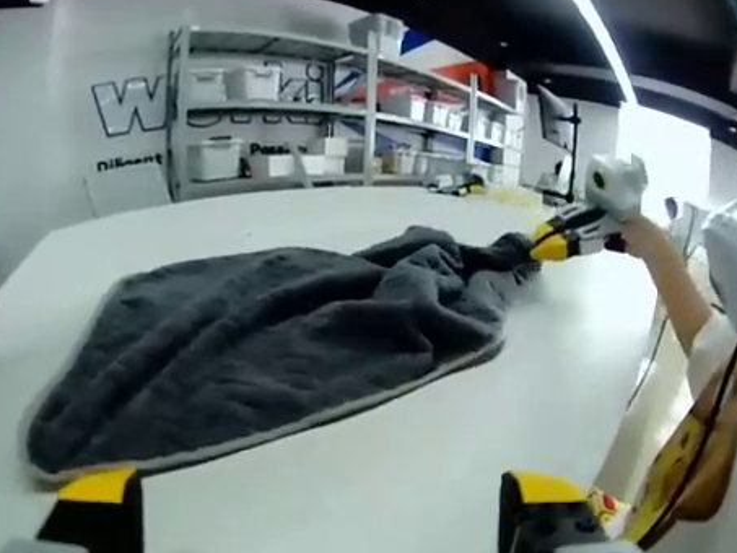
Please estimate how far the spot at pixel (417, 322) lies from the spot at pixel (462, 121).
(1) 3 ft
(2) 5 ft
(3) 14 ft
(4) 9 ft
3
Is the spot at pixel (207, 46) or the spot at pixel (500, 168) the nearer one?
(1) the spot at pixel (207, 46)
(2) the spot at pixel (500, 168)
1
I want to know how far the spot at pixel (111, 98) is from the camera.
(1) 6 ft
(2) 3 ft
1
Give me the depth of the spot at pixel (417, 322). Measure in feet. A rough figure will do.
1 ft
I need to know: is the spot at pixel (581, 482) nearer the camera than the spot at pixel (462, 121) is?
(1) No
(2) Yes
2
